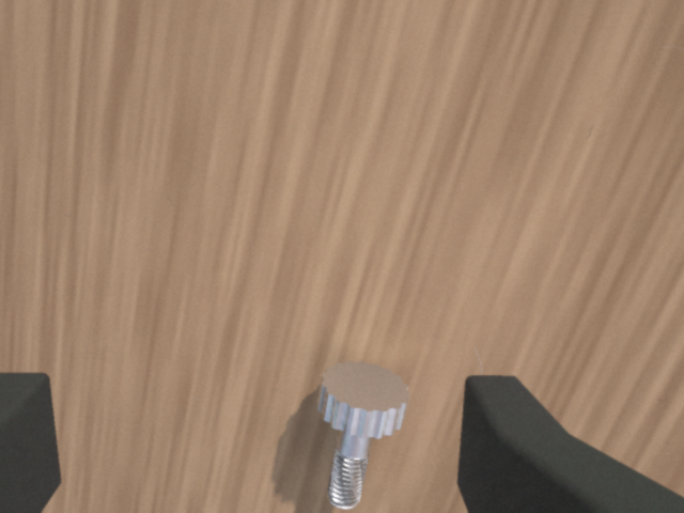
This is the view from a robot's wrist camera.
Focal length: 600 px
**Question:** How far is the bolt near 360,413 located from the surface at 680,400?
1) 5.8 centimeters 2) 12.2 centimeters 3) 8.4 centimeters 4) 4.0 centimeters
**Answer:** 3)

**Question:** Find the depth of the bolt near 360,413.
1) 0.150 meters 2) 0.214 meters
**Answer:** 1)

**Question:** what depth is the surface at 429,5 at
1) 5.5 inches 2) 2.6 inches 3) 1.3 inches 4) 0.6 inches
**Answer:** 1)

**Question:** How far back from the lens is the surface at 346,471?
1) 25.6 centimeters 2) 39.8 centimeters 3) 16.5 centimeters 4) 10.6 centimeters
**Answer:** 3)

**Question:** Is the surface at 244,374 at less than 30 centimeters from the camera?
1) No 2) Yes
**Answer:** 2)

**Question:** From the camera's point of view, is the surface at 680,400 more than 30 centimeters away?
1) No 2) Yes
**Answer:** 1)

